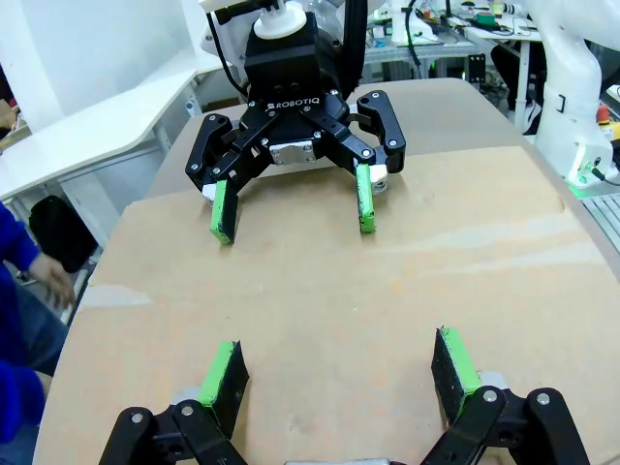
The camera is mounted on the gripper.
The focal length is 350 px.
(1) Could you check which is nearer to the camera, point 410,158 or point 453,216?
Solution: Point 453,216
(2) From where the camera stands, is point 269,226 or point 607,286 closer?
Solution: Point 607,286
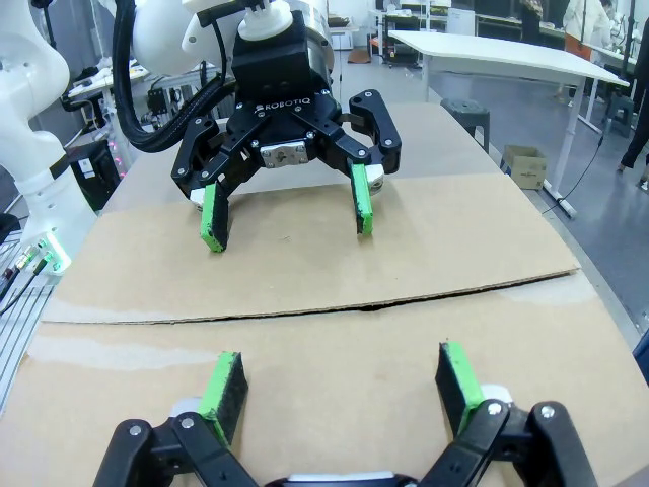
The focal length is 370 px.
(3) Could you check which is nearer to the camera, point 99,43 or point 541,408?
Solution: Point 541,408
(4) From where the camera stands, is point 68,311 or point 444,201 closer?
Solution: Point 68,311
